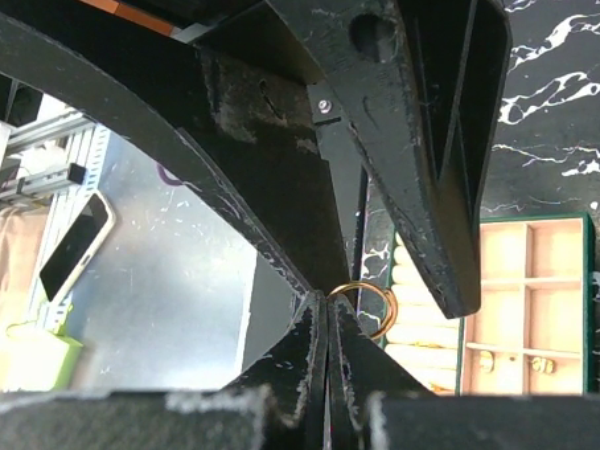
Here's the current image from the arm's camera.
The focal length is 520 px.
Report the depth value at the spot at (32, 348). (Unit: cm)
71.9cm
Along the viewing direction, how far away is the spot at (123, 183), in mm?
750mm
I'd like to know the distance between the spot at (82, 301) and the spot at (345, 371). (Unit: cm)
70.9cm
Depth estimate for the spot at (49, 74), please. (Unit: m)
0.113m
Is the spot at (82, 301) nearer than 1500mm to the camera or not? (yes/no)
yes
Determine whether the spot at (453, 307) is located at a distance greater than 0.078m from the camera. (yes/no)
yes
